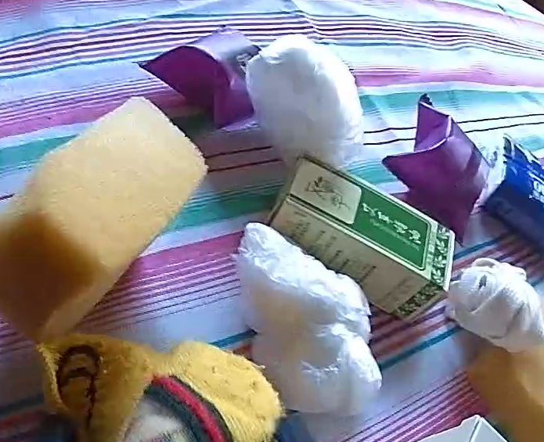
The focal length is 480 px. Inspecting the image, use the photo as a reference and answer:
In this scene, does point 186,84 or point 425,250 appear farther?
point 186,84

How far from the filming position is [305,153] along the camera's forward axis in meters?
0.183

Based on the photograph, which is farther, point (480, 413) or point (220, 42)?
point (220, 42)

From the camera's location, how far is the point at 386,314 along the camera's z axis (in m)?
0.190

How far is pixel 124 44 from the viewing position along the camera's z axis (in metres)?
0.227

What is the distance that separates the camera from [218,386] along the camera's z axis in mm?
110

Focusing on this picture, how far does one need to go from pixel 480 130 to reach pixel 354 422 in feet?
0.735

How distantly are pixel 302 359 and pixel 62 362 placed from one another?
0.069 metres

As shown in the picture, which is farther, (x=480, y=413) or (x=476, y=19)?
(x=476, y=19)

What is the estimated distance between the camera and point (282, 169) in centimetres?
21.4

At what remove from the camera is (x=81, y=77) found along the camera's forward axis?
206 millimetres

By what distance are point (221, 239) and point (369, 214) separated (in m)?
0.056

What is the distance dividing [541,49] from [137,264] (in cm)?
51.1

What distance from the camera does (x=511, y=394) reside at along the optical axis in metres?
0.169

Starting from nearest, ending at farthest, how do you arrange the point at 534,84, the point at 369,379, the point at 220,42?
the point at 369,379
the point at 220,42
the point at 534,84

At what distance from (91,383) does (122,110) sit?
2.96 inches

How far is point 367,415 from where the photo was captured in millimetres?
162

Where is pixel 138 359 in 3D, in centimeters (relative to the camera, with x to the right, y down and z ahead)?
(-3.1, 3.3, 10.7)

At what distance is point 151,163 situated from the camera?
0.121 m

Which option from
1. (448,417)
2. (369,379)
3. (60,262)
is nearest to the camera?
(60,262)

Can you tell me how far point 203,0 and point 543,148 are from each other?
0.261 metres

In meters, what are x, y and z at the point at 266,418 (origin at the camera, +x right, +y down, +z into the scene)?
(0.000, 0.047, 0.109)

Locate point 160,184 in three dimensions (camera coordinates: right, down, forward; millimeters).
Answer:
(-28, -10, 119)
